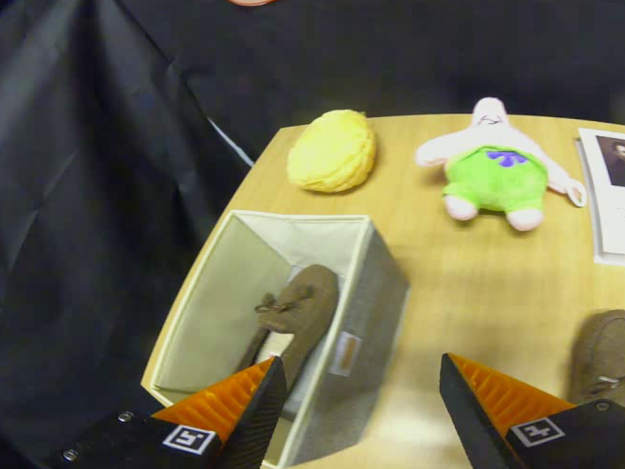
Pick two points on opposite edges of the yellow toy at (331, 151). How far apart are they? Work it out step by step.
True size ≈ 14.3 cm
Opposite edges: (290, 151), (375, 151)
Apparent size = 375 - 290 = 85 px
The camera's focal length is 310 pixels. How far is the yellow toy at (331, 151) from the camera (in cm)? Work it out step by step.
Distance = focal length · true size / apparent size = 310 · 14.3 / 85 = 52.2 cm
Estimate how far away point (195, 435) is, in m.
0.062
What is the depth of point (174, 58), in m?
0.683
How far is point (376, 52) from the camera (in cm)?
56.5
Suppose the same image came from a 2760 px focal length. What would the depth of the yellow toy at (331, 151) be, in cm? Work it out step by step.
Distance = focal length · true size / apparent size = 2760 · 14.3 / 85 = 464.3 cm
